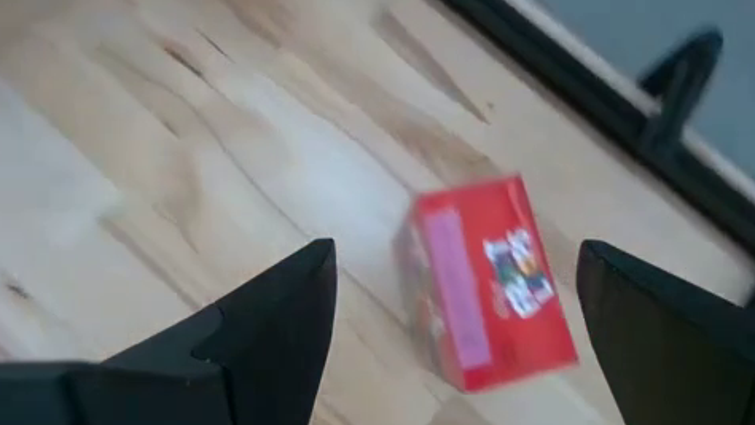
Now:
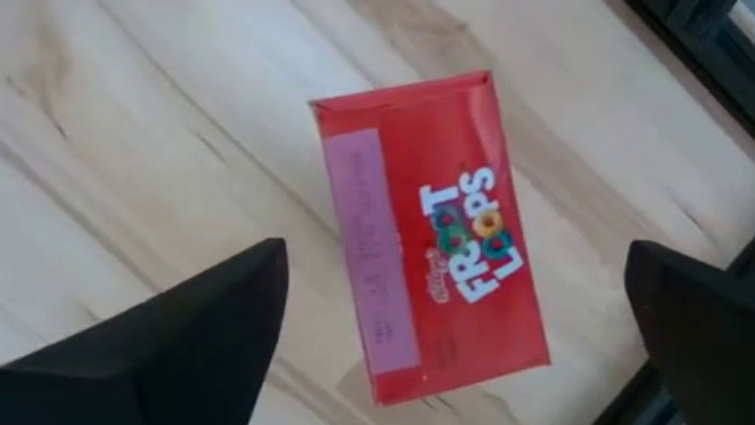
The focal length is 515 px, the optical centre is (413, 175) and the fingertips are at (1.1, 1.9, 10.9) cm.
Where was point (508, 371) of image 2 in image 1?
[550, 368]
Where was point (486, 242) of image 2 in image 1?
[528, 277]
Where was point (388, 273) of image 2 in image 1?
[468, 299]
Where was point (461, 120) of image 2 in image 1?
[505, 201]
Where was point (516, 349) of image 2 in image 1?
[554, 353]
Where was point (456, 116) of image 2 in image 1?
[502, 199]
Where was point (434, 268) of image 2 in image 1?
[497, 294]
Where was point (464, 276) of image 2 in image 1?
[517, 300]
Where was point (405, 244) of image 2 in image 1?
[477, 278]
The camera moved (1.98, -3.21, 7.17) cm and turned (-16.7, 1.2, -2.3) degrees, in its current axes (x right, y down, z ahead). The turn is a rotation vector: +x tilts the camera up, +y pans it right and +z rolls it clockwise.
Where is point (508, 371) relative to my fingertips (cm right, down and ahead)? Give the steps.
Same point in image 1: (550, 368)
Lens distortion: small
With the camera's turn undone = (550, 368) rotated by (16.7, -1.2, 2.3) degrees = (526, 214)
Shift in y = 214 - 371 = -157 px
Pixels from centre = 214 - 175 = 39 px
Depth = (focal length * move down - pixels from centre * move ahead) / shift = (515 * (-3.21) - 39 * 7.17) / (-157) = (-1653.15 - 279.63) / (-157) = -1932.78 / (-157) = 12.3 cm
Right of the camera = (x - centre x) * depth / focal length = (508 - 413) * 12.3 / 515 = 2.3 cm
Down from the camera = (y - centre y) * depth / focal length = (371 - 175) * 12.3 / 515 = 4.7 cm
Offset = (right, down, depth) - fingertips = (2.3, 4.7, 12.3) - (1.1, 1.9, 10.9) = (1.2, 2.8, 1.4) cm
Is that point where the fingertips would close? no
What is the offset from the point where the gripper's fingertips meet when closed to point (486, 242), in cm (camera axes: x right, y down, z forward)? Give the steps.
Same point in image 1: (528, 277)
Lens distortion: small
With the camera's turn undone = (528, 277) rotated by (16.7, -1.2, 2.3) degrees = (514, 130)
Shift in y = 130 - 242 = -112 px
Pixels from centre = 130 - 175 = -45 px
Depth = (focal length * move down - pixels from centre * move ahead) / shift = (515 * (-3.21) - (-45) * 7.17) / (-112) = (-1653.15 - (-322.65)) / (-112) = -1330.5 / (-112) = 11.9 cm
Right of the camera = (x - centre x) * depth / focal length = (486 - 413) * 11.9 / 515 = 1.7 cm
Down from the camera = (y - centre y) * depth / focal length = (242 - 175) * 11.9 / 515 = 1.5 cm
Offset = (right, down, depth) - fingertips = (1.7, 1.5, 11.9) - (1.1, 1.9, 10.9) = (0.6, -0.4, 1.0) cm
Is that point where the fingertips would close? maybe
